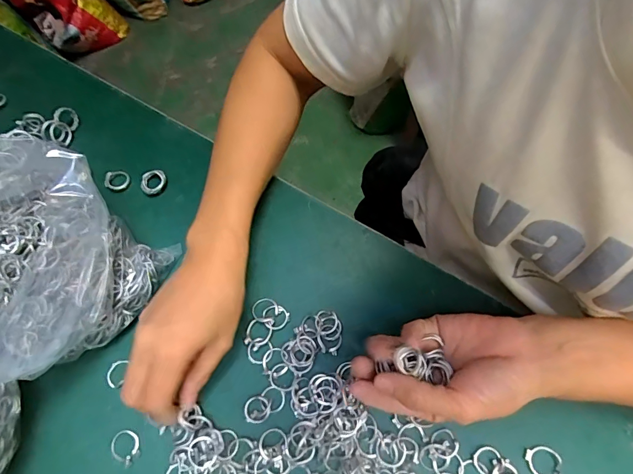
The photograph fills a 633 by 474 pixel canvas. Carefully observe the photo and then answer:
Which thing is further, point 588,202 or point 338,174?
point 338,174

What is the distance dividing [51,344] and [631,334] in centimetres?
40.0

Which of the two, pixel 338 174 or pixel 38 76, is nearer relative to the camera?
pixel 38 76

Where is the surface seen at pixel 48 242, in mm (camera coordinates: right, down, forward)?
(-201, 4, 287)

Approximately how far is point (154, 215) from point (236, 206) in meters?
0.111

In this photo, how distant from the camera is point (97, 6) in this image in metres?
1.393

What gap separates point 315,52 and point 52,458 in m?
0.369

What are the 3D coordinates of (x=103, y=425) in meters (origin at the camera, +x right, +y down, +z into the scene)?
(-0.167, 0.148, 0.301)

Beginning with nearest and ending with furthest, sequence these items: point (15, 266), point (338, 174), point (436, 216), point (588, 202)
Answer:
point (588, 202)
point (15, 266)
point (436, 216)
point (338, 174)

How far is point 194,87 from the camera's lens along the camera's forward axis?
1326 mm

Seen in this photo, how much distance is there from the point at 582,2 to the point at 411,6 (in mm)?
94

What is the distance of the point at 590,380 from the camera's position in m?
0.240

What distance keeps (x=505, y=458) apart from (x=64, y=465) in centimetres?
33.0

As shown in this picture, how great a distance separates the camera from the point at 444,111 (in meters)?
0.252

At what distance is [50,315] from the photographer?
0.278 m

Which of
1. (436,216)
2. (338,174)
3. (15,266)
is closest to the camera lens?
(15,266)

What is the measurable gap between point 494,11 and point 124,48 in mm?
1452

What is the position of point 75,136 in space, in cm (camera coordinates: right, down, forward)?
(-24.8, -10.4, 39.4)

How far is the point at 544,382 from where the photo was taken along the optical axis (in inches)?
9.25

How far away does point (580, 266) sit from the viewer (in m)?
0.229

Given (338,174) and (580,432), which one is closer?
(580,432)

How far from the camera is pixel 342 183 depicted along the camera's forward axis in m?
1.234

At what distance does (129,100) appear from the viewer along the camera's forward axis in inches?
15.95
